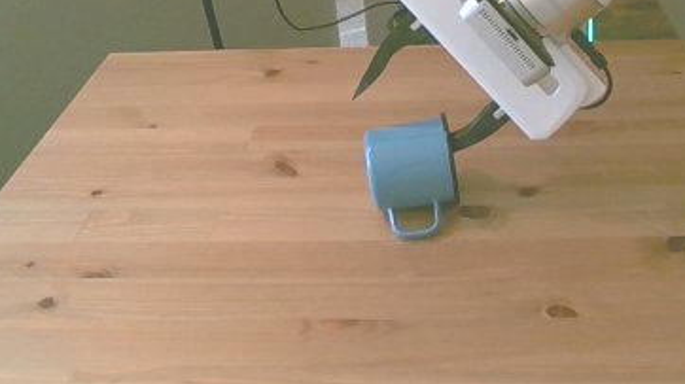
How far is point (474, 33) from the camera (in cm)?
63.8
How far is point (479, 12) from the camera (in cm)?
63.5
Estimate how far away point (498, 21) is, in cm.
63.5
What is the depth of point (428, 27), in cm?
64.3
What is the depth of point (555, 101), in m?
0.647
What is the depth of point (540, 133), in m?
0.658
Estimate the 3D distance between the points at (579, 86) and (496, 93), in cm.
7.2
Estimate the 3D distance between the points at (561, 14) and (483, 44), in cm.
7.5
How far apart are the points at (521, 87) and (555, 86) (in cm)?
2.9
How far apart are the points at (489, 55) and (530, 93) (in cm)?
4.9
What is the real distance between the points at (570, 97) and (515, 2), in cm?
10.1
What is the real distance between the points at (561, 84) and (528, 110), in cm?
3.7
